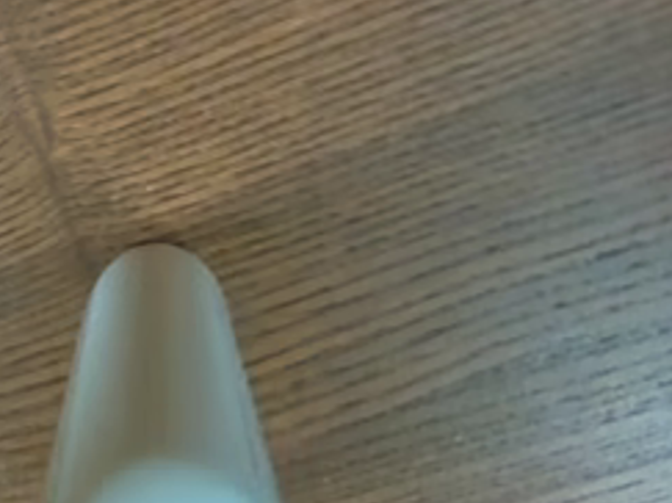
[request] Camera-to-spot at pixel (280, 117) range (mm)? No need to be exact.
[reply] 167
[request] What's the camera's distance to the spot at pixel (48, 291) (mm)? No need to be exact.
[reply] 165
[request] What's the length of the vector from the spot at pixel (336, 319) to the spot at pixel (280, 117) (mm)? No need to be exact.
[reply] 41
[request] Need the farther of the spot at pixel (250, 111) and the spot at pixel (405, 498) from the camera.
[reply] spot at pixel (405, 498)
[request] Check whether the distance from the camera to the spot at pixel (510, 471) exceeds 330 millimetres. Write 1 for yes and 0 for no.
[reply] 0
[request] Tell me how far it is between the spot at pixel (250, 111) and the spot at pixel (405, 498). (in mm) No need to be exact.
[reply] 86
